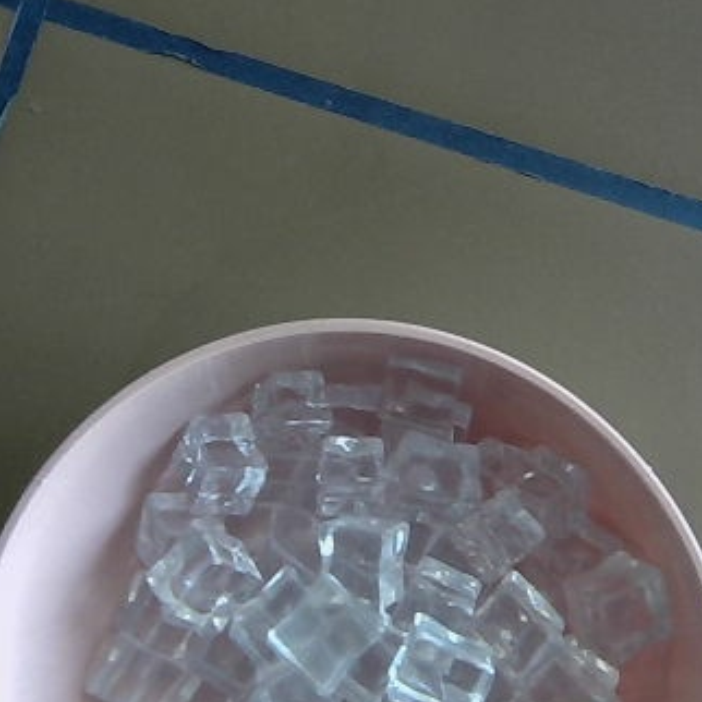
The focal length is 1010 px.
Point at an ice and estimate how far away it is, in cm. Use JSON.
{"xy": [618, 600], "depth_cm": 29.8}
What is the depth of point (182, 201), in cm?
36.7
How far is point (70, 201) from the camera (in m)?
0.37
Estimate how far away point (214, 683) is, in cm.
31.4
